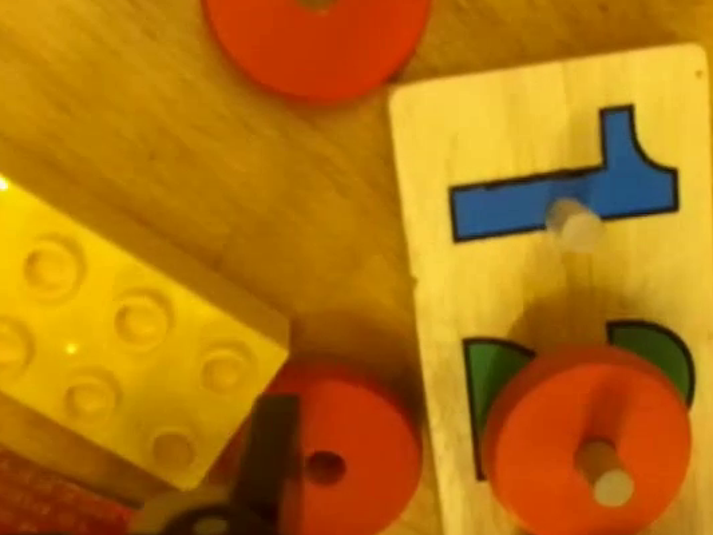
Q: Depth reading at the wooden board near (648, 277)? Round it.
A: 17 centimetres
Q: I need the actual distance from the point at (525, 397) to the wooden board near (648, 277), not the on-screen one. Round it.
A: 3 centimetres
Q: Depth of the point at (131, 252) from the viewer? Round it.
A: 16 centimetres
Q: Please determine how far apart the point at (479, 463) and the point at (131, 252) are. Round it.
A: 7 centimetres
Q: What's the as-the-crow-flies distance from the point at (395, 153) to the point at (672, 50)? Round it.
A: 5 centimetres
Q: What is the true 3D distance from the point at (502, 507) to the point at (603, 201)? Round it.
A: 6 centimetres
